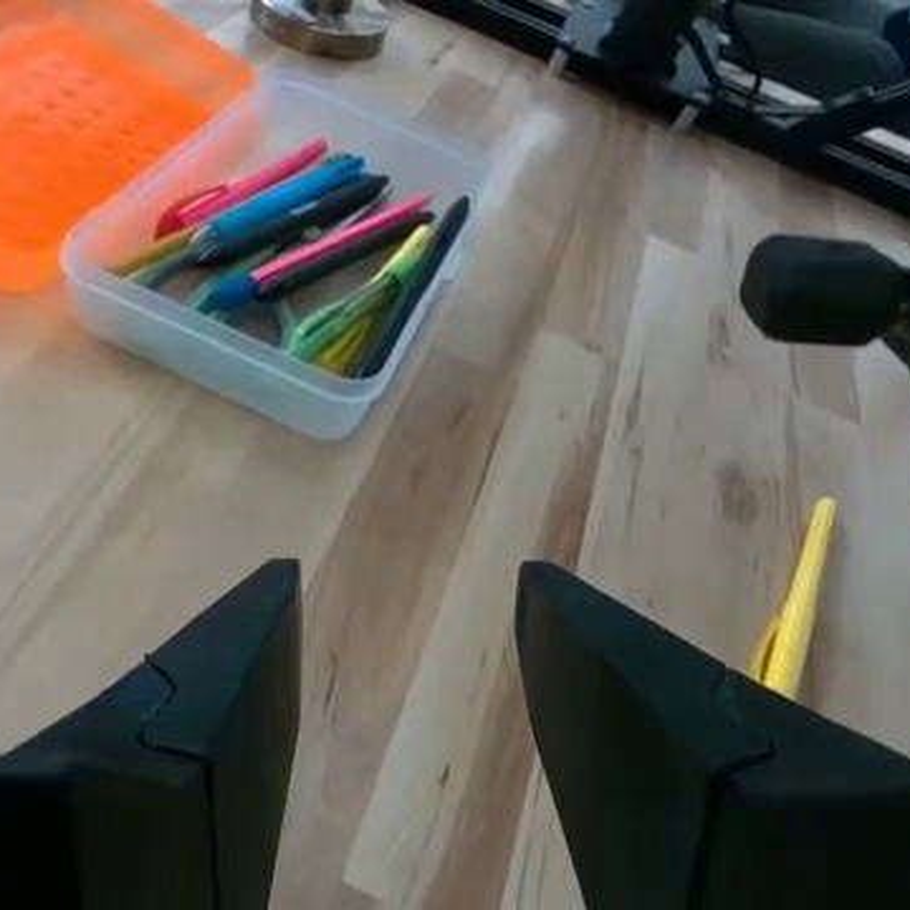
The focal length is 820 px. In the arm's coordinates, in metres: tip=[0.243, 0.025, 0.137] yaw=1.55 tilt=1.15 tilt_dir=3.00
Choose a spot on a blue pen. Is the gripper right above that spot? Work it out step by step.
Blue pen: pixel (309, 185)
Where the gripper would land: below the image
Gap right in the image ~ -0.004 m
Gap up in the image ~ 0.319 m
Image right, in the arm's axes = (cos(yaw), sin(yaw)) = (cos(1.55), sin(1.55)) = (0.021, 1.000)
Image up, in the arm's axes = (-sin(yaw), cos(yaw)) = (-1.000, 0.021)
Move = gap right * image right + gap up * image up = -0.004 * (0.021, 1.000) + 0.319 * (-1.000, 0.021) = (-0.319, 0.003) m
Goal = tip + move = (0.243, 0.025) + (-0.319, 0.003) = (-0.076, 0.028) m
Distance to move = sqrt((-0.319)**2 + 0.003**2) = 0.319 m
Lined up (within 0.02 m)? 0.319 >= 0.02, so no
